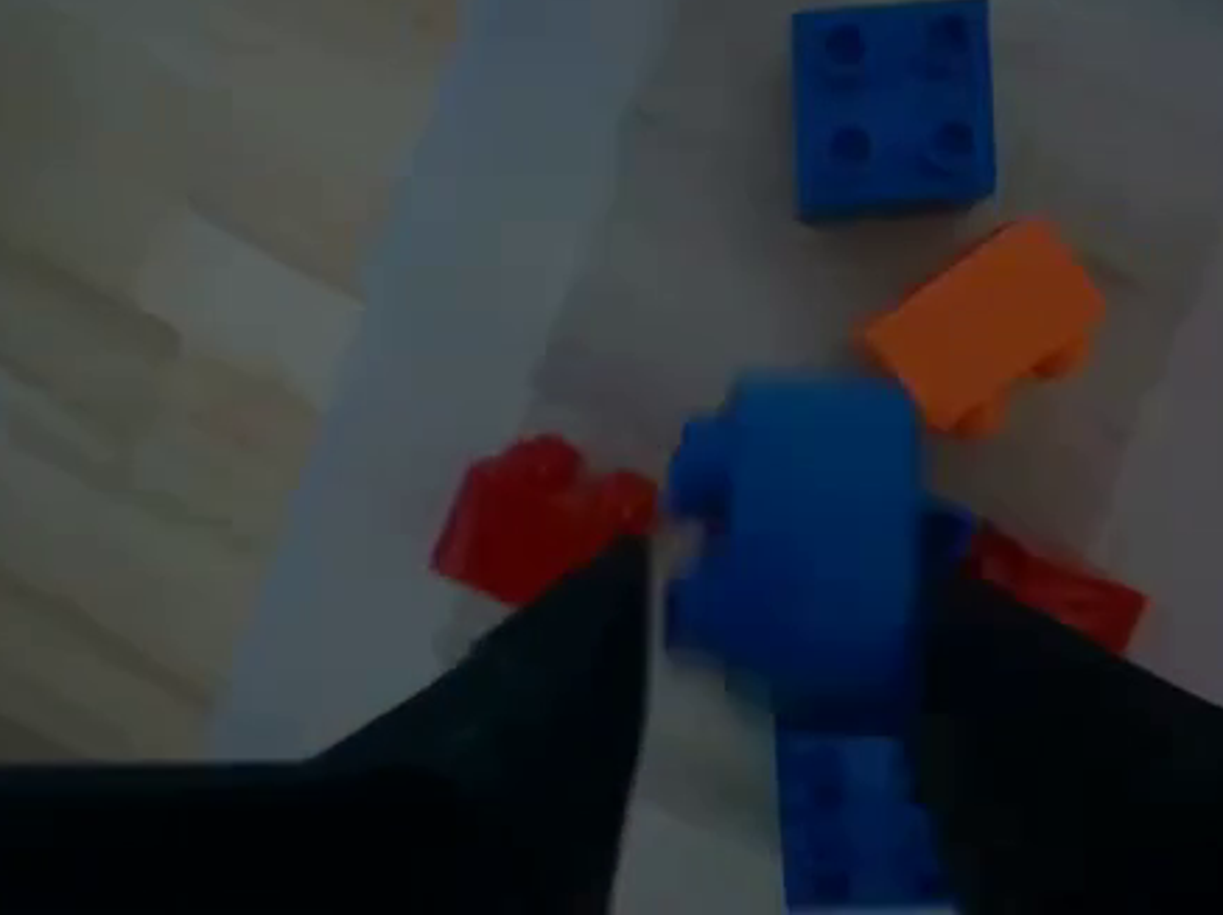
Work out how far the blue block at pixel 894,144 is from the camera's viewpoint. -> The distance between the lens and the blue block at pixel 894,144 is 14 centimeters.
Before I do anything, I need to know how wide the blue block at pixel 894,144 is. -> For the blue block at pixel 894,144, the width is 3 centimeters.
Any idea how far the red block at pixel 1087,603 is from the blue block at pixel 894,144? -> From the red block at pixel 1087,603 to the blue block at pixel 894,144 it is 8 centimeters.
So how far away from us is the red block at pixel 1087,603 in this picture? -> In this image, the depth of the red block at pixel 1087,603 is roughly 14 centimeters.
